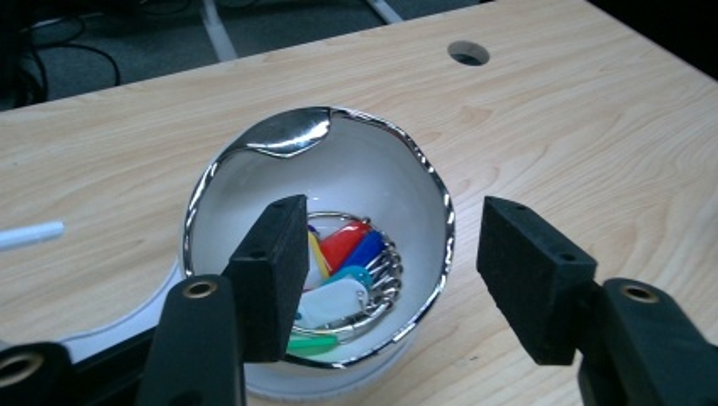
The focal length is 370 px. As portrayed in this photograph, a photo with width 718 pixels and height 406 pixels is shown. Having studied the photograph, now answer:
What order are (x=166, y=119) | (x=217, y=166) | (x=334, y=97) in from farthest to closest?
(x=334, y=97)
(x=166, y=119)
(x=217, y=166)

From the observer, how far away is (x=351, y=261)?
0.214 meters

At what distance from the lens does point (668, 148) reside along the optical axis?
1.184 ft

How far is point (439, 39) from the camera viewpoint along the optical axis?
0.433 m

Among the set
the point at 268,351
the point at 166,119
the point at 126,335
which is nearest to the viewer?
the point at 268,351

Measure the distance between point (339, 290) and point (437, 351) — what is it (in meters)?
0.085

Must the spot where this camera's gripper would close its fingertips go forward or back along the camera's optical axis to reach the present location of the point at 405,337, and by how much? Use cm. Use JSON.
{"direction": "forward", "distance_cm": 5.3}

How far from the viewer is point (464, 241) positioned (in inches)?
11.00

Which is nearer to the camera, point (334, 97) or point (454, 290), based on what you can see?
point (454, 290)

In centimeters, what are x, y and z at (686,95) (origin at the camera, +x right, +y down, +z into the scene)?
(37.2, -12.3, 41.4)

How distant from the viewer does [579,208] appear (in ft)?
1.006

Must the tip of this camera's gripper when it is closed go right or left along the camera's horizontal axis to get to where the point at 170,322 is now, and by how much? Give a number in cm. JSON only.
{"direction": "left", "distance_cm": 4.0}

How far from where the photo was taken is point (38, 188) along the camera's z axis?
0.890 ft

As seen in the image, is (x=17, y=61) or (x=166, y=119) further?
(x=17, y=61)

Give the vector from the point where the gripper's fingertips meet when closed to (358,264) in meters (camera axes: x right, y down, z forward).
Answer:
(-0.010, 0.028, 0.102)

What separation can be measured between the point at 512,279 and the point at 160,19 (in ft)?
5.828

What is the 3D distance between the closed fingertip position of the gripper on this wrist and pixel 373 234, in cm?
11.2

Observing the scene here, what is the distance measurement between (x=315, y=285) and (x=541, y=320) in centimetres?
14.3

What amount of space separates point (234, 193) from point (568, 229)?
0.255 metres

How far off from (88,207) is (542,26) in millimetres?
534

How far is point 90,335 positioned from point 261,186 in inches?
5.01

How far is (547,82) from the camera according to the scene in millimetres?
405

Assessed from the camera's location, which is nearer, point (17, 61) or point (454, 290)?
point (454, 290)

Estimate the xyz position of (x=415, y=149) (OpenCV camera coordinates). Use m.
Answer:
(0.030, -0.029, 0.198)

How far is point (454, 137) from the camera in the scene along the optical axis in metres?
0.341

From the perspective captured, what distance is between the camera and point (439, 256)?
0.188m

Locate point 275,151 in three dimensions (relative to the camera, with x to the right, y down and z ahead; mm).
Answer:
(-37, -23, 160)
